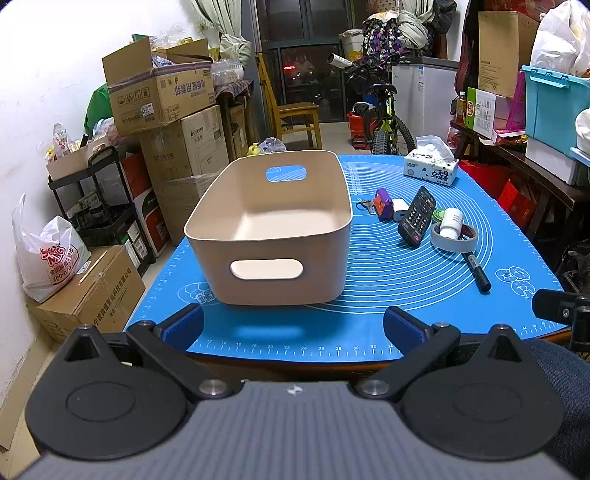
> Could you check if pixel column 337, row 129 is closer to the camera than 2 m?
no
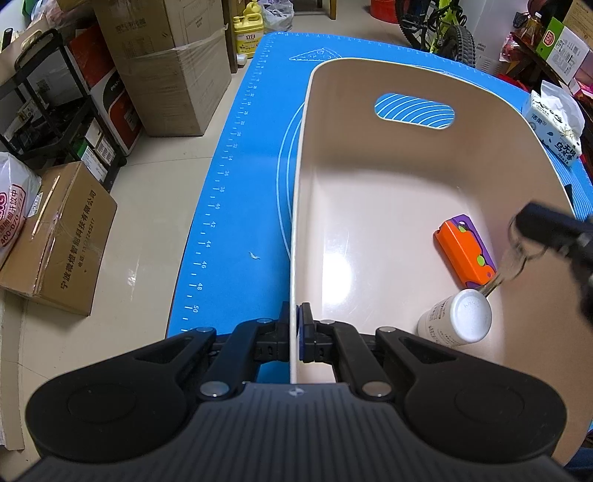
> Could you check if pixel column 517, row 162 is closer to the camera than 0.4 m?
yes
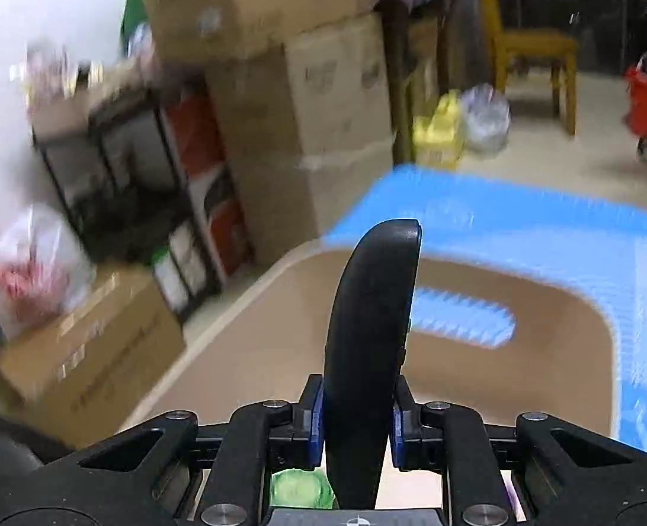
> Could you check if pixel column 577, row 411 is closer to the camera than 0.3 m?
yes
